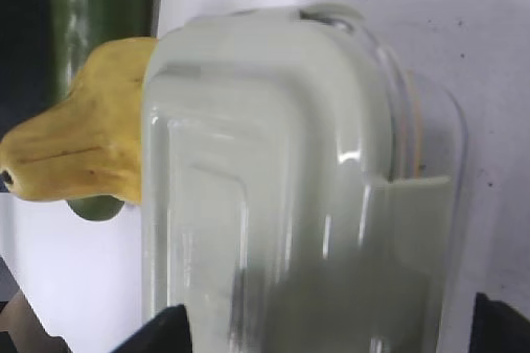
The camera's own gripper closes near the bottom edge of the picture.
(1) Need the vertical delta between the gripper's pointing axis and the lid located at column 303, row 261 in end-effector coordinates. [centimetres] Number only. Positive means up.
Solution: 2.6
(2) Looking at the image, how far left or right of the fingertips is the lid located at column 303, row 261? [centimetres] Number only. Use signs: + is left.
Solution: 0.6
